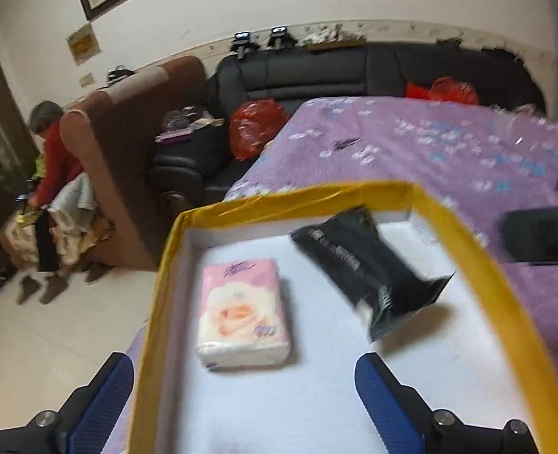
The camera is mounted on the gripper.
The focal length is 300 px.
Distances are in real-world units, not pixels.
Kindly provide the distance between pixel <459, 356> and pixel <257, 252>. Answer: 0.18 m
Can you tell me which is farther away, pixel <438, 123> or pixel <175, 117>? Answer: pixel <175, 117>
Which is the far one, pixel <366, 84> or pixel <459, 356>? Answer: pixel <366, 84>
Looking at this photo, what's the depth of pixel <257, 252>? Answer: 0.26 m
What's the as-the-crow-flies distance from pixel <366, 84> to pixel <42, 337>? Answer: 2.22 m
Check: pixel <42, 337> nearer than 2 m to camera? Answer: yes
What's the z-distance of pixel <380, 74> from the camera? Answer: 1.25 m
